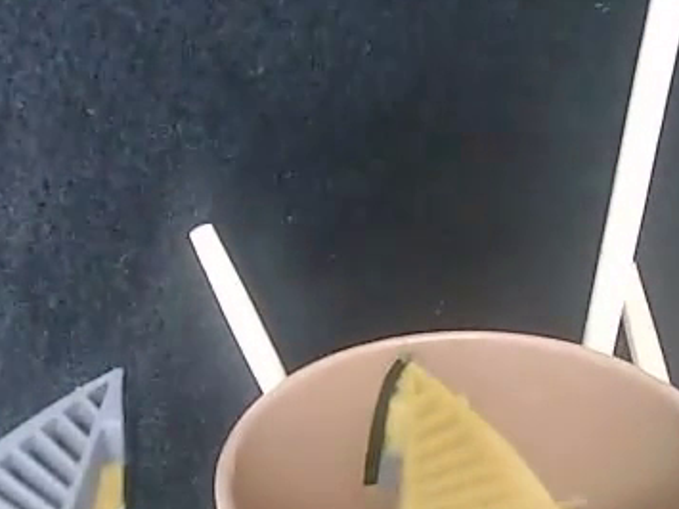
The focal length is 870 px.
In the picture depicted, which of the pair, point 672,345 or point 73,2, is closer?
point 73,2

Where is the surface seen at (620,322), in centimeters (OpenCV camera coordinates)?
(5.4, 1.3, 17.8)

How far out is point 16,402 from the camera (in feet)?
0.549

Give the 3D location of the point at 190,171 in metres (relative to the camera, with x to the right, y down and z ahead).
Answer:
(-0.027, -0.015, 0.158)

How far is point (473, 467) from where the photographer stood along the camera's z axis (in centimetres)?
11.2

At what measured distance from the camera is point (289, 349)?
0.560ft

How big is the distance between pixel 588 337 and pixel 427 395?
0.061m

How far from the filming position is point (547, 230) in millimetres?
170

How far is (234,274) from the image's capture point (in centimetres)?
16.4

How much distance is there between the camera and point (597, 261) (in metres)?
0.173

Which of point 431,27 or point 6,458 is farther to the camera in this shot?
point 431,27

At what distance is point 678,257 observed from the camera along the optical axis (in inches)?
6.88

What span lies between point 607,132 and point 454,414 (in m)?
0.069

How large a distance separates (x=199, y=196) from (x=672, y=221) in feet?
0.288

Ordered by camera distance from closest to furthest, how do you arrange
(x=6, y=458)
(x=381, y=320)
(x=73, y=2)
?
(x=6, y=458) < (x=73, y=2) < (x=381, y=320)

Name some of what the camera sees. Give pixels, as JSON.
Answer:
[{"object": "standing cup", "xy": [324, 486]}]

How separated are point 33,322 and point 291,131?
0.062 m

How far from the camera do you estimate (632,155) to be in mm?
168
